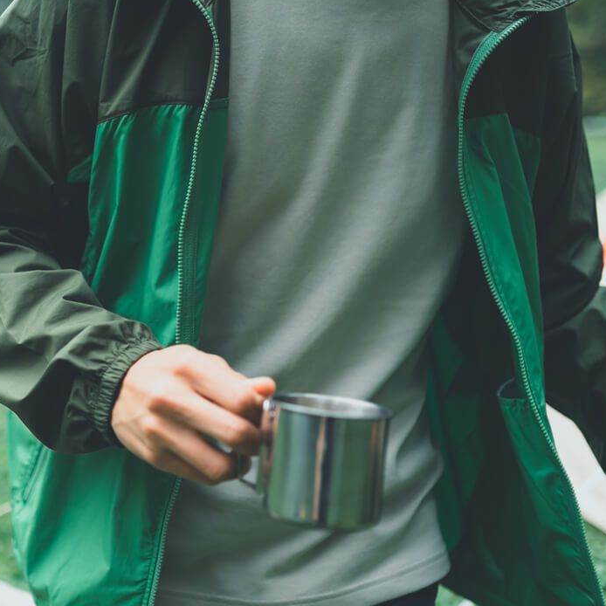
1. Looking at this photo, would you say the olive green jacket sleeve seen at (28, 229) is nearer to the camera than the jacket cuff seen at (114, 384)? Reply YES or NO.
NO.
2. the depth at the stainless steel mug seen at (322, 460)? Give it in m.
0.869 m.
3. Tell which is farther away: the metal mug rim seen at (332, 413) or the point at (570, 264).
The point at (570, 264).
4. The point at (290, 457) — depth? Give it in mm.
873 mm.
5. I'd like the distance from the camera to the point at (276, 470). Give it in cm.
88.1 cm.
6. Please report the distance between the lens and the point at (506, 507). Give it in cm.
123.2 cm.
